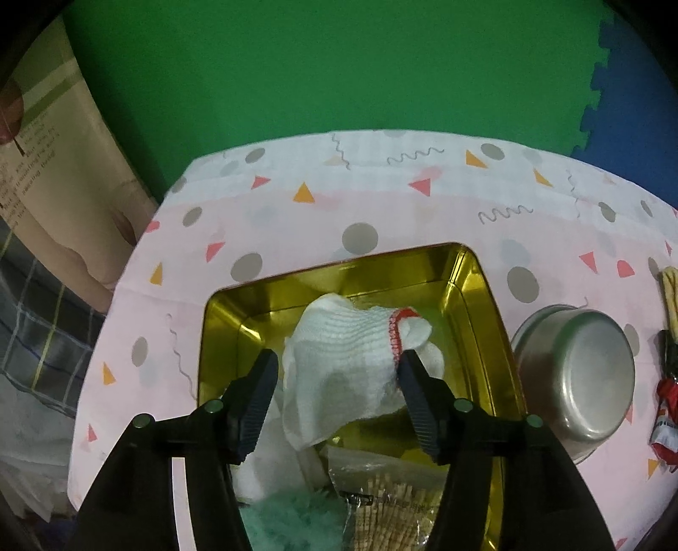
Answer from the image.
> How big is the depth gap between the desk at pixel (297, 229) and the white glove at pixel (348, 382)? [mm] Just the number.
117
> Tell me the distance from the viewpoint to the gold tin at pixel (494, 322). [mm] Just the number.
121
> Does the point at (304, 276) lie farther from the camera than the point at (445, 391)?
yes
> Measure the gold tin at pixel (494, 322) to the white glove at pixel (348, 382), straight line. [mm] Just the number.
83
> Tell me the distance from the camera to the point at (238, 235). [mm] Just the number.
250
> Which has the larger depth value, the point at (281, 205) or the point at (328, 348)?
point at (281, 205)
